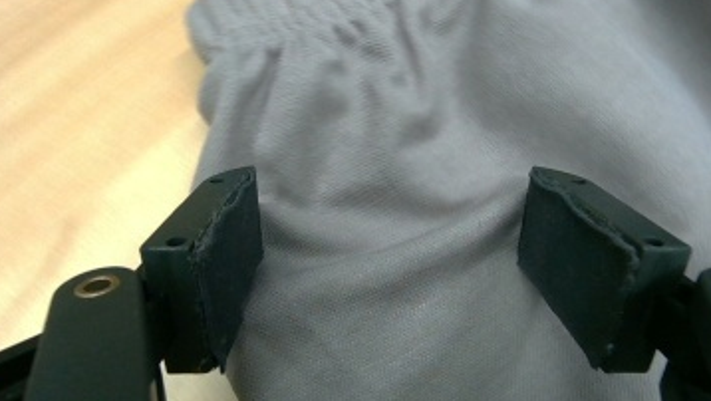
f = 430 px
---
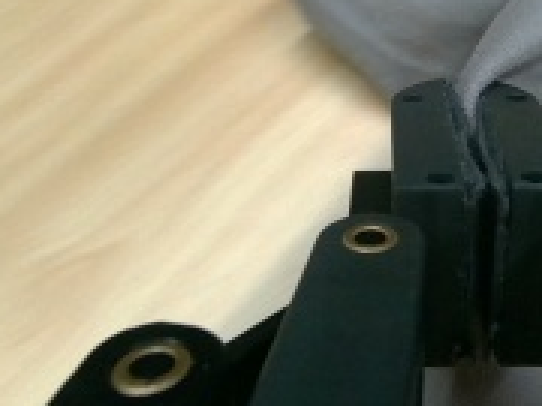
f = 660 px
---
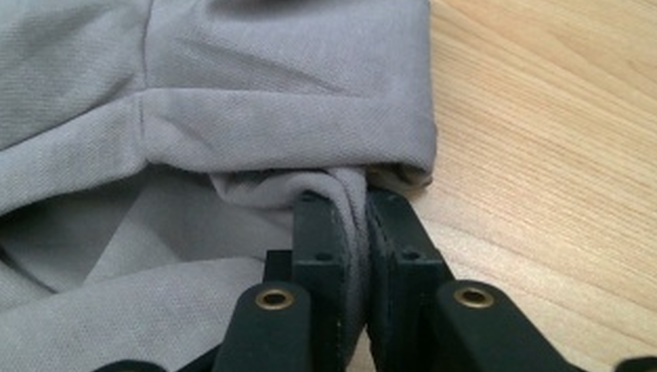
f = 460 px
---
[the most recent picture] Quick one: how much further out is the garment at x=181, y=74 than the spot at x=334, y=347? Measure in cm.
4.7
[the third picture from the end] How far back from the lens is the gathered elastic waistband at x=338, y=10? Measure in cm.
17.0
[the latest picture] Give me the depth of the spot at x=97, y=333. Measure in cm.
9.2
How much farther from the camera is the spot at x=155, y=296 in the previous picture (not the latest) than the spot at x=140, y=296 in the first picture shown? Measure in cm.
14.9
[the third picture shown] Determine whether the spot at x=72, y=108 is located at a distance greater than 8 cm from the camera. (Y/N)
Y
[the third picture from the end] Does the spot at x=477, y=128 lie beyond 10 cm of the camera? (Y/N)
Y
